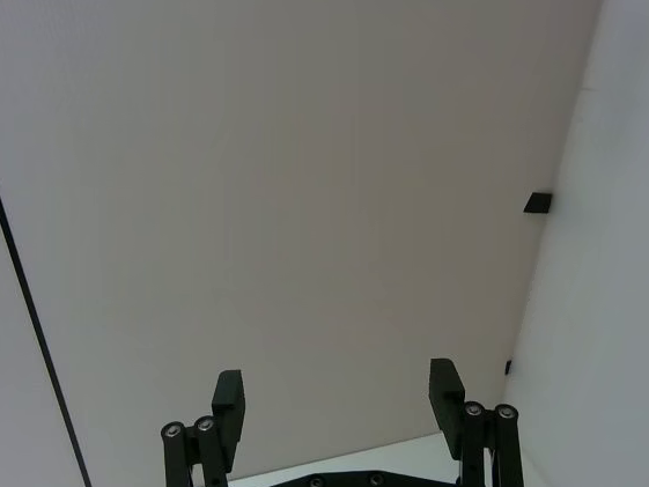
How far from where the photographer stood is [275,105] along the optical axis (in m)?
0.285

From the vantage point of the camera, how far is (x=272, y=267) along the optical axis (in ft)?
1.097

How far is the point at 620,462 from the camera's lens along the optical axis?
339 mm

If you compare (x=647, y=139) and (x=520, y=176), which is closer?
(x=647, y=139)

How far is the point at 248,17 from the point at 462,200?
0.200 m

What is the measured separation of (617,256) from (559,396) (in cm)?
14.6

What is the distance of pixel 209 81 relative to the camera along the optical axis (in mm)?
270

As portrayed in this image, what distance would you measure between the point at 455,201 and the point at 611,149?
113 millimetres

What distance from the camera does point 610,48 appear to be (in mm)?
312

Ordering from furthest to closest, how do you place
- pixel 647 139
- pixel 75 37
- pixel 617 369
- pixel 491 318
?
pixel 491 318 > pixel 617 369 > pixel 647 139 > pixel 75 37

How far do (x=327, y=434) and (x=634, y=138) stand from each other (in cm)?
34.6

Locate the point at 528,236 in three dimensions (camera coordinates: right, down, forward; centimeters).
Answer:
(17.2, -0.6, 38.3)

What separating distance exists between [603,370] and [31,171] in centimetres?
42.1

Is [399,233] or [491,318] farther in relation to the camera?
[491,318]

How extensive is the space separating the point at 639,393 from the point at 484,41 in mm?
268

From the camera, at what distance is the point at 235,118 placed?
11.11 inches

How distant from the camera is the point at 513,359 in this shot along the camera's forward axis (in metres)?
0.451

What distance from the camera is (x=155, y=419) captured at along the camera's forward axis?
37.0 centimetres

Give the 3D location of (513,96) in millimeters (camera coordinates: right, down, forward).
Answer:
(135, -105, 324)

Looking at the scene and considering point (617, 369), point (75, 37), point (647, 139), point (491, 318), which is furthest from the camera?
point (491, 318)

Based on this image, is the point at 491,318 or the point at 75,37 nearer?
the point at 75,37

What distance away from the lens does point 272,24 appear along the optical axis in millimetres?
265

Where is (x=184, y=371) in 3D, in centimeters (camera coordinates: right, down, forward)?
(-10.9, 10.1, 35.6)
